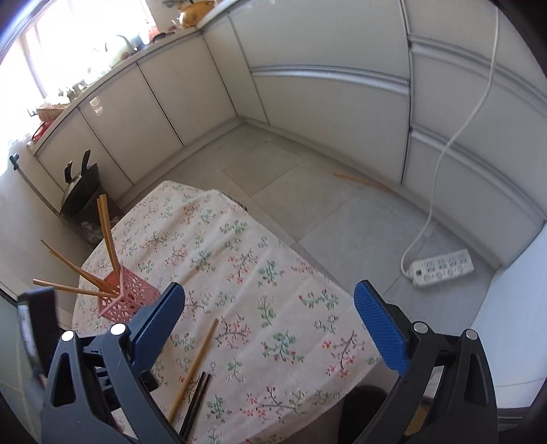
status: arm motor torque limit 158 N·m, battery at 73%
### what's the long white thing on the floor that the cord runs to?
a power strip

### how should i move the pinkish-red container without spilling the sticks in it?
hold it by its sides, keep it upright and lift it slowly so the sticks don't tip it over.

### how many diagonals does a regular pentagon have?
five

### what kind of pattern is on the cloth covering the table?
small scattered flowers

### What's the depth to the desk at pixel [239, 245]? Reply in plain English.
Roughly 35.3 centimetres from the viewpoint.

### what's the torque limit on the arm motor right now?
the arm motor torque limit is 158 N·m.

